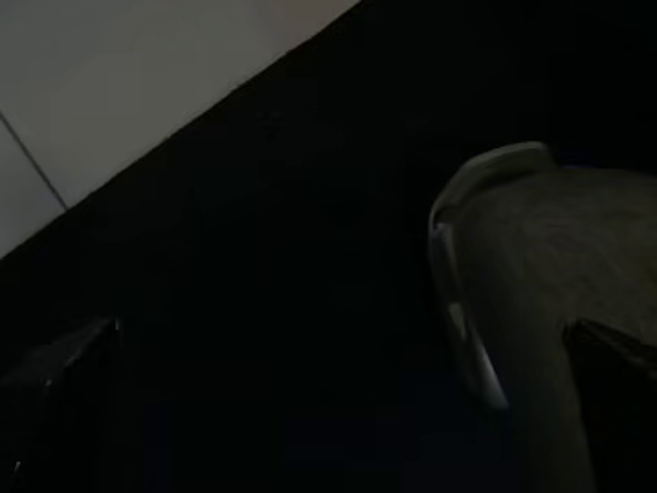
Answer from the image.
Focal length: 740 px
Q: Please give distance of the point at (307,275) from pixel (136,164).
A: 14.8 cm
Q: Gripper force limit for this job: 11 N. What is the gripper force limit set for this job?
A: 11 N
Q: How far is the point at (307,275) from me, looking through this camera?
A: 51.8 cm
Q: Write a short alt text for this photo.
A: A very dark view of a rounded greyish object on the right, with a pale surface in one corner.
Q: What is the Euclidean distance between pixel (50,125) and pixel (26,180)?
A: 4.6 cm
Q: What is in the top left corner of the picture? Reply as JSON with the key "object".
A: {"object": "pale surface with a thin dark line across it"}
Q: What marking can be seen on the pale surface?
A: A thin, straight dark line runs across it, like a seam between tiles.
